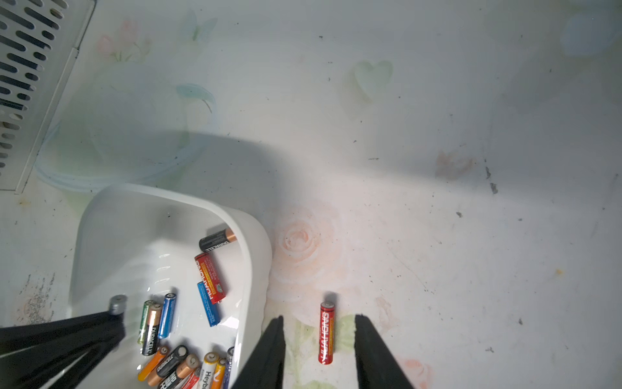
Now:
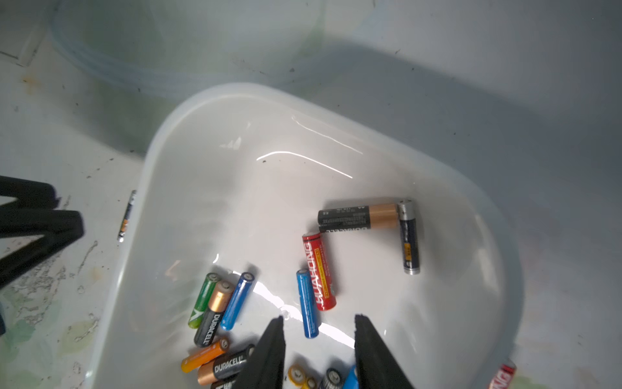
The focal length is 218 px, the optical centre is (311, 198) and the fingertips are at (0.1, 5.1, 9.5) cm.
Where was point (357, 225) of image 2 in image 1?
[220, 241]
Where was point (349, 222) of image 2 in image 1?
[215, 240]
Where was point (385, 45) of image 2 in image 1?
[222, 132]
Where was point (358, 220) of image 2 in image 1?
[220, 238]
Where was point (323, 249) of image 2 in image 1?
[208, 262]
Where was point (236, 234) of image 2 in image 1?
[159, 269]
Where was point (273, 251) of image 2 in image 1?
[183, 273]
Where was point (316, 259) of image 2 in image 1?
[203, 270]
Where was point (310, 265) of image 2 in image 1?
[201, 275]
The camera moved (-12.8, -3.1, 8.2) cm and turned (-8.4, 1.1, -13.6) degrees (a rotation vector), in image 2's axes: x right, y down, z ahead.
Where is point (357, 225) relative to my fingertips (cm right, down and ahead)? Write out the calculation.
Match in image 1: (220, 241)
Lens distortion: small
Corrected for the turn = (220, 241) rotated by (8.4, -1.1, 13.6) degrees = (212, 186)
Parallax in x = 212 - 357 = -145 px
Pixels from centre = 212 - 311 = -99 px
Depth = (focal length * move right - pixels from centre * move ahead) / parallax = (218 * (-12.8) - (-99) * 8.2) / (-145) = (-2790.4 - (-811.8)) / (-145) = -1978.6 / (-145) = 13.6 cm
Right of the camera ~ 2.9 cm
Down from the camera ~ 1.5 cm
From the fingertips = (right, down, depth) - fingertips = (2.9, 1.5, 13.6) - (0.1, 5.1, 9.5) = (2.8, -3.6, 4.1) cm
Between the fingers? no
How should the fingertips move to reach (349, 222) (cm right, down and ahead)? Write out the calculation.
Match in image 1: (215, 240)
Lens distortion: small
Corrected for the turn = (215, 240) rotated by (8.4, -1.1, 13.6) degrees = (208, 184)
Parallax in x = 208 - 349 = -141 px
Pixels from centre = 208 - 311 = -103 px
Depth = (focal length * move right - pixels from centre * move ahead) / parallax = (218 * (-12.8) - (-103) * 8.2) / (-141) = (-2790.4 - (-844.6)) / (-141) = -1945.8 / (-141) = 13.8 cm
Right of the camera = (x - centre x) * depth / focal length = (349 - 311) * 13.8 / 218 = 2.4 cm
Down from the camera = (y - centre y) * depth / focal length = (222 - 198) * 13.8 / 218 = 1.5 cm
From the fingertips = (right, down, depth) - fingertips = (2.4, 1.5, 13.8) - (0.1, 5.1, 9.5) = (2.3, -3.6, 4.3) cm
Between the fingers? no
